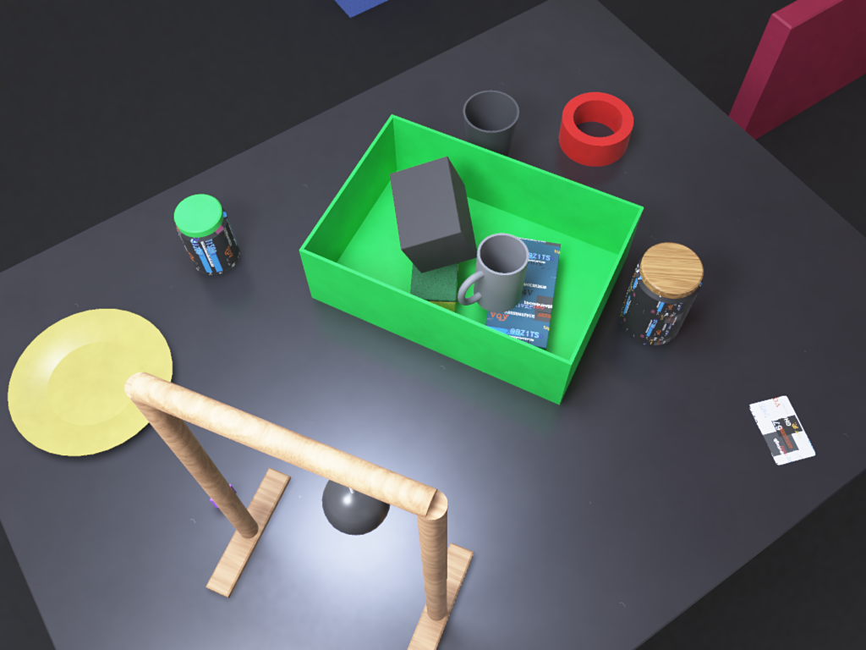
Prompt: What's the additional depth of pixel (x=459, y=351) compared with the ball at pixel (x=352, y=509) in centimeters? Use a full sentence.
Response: Pixel (x=459, y=351) is farther from the camera than the ball at pixel (x=352, y=509) by 45.3cm.

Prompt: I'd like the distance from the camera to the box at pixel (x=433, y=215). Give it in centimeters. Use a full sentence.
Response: The distance from the camera to the box at pixel (x=433, y=215) is 108.7cm.

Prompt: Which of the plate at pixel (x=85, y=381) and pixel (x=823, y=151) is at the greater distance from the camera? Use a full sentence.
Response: Of the plate at pixel (x=85, y=381) and pixel (x=823, y=151), the camera is farther from pixel (x=823, y=151).

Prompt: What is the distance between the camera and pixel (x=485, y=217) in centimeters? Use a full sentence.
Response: The picture puts pixel (x=485, y=217) at a depth of 125.7cm.

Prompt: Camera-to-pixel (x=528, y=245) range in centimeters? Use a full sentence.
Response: Pixel (x=528, y=245) lies at roughly 118.7cm from the camera.

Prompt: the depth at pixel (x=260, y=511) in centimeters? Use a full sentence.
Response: The camera depth at pixel (x=260, y=511) is 103.5cm.

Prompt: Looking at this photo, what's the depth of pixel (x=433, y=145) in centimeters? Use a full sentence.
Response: The estimated depth of pixel (x=433, y=145) from the camera is 121.0cm.

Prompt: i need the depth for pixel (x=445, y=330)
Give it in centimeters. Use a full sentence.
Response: Judging by eye, pixel (x=445, y=330) is 108.7cm from the camera.

